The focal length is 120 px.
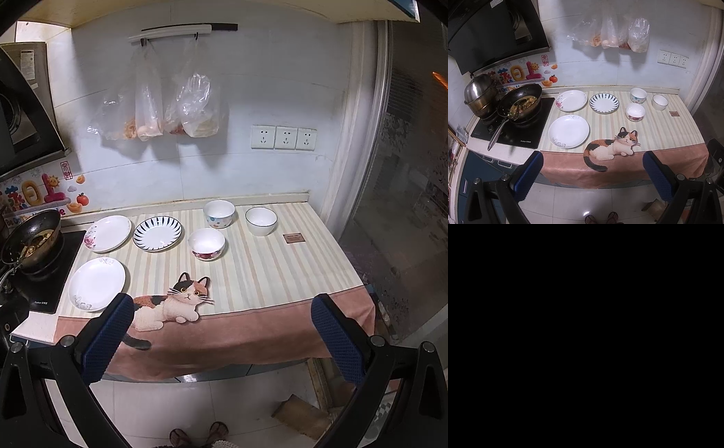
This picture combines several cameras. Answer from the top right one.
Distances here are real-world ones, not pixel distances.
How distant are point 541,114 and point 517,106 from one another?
16.5 centimetres

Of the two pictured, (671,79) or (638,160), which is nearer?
(638,160)

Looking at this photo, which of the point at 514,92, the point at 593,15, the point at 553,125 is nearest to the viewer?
the point at 593,15

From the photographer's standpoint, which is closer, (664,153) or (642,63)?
(664,153)

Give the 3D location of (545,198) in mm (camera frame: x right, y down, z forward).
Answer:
(-436, 895, 950)

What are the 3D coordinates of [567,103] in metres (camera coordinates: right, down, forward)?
(-0.122, -0.059, 0.777)

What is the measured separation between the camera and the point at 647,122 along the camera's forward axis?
61.1 cm

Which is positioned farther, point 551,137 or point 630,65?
point 630,65

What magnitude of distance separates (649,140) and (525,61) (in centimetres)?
89.5

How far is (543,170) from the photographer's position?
1.582 ft

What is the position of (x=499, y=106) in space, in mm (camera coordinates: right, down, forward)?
(-533, -36, 592)

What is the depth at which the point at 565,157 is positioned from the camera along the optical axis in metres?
0.509

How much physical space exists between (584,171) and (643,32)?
676 mm

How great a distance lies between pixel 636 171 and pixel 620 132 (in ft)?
0.705

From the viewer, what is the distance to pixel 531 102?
0.679 meters

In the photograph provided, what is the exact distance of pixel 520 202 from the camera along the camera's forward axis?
0.890 m

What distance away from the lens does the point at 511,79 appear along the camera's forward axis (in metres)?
0.797

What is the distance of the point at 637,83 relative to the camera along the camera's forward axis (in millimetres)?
781

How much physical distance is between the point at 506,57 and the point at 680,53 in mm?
1142

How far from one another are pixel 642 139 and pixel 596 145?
0.237m

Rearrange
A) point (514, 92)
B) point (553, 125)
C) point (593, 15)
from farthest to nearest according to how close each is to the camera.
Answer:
point (514, 92) > point (553, 125) > point (593, 15)

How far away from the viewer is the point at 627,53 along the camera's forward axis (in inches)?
24.78

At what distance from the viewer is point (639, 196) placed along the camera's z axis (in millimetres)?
887
